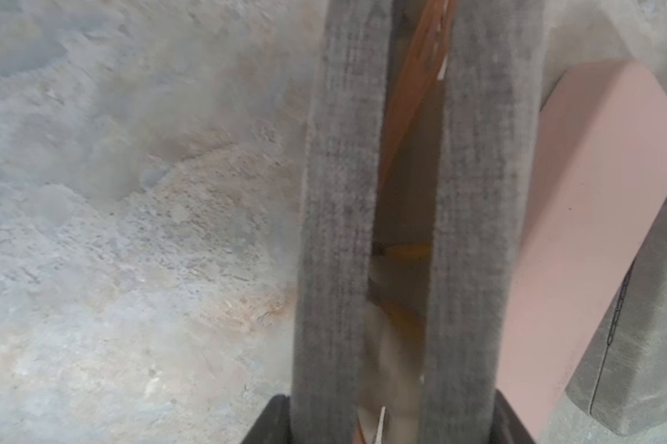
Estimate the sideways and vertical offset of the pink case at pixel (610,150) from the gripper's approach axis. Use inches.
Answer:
Move the gripper 3.6in right and 1.0in up.
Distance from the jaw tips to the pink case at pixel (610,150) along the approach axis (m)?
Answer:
About 0.086m, forward only.
